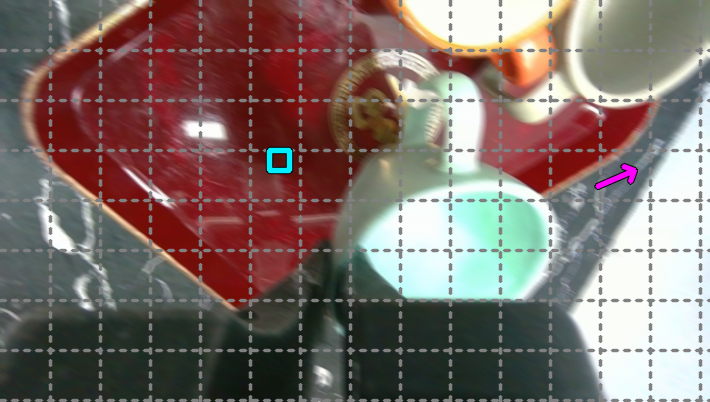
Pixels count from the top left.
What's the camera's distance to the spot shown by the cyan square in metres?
approximately 0.168 m
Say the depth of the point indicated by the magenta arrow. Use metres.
approximately 0.233 m
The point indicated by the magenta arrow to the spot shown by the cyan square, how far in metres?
approximately 0.225 m
